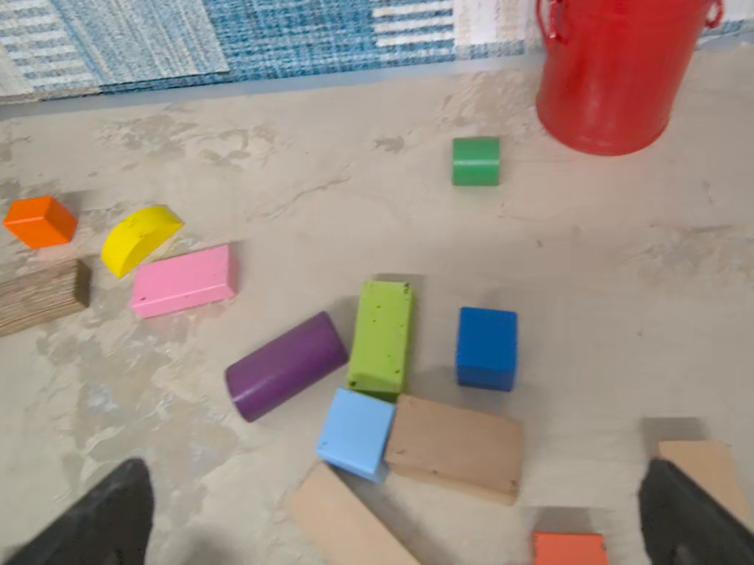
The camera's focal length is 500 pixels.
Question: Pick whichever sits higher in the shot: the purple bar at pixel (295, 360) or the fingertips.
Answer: the purple bar at pixel (295, 360)

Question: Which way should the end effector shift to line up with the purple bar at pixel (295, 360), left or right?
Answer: left

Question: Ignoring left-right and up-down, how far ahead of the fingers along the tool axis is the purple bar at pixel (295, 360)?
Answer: 136 millimeters

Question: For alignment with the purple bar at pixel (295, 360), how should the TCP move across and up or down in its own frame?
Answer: left: 55 millimeters and down: 90 millimeters

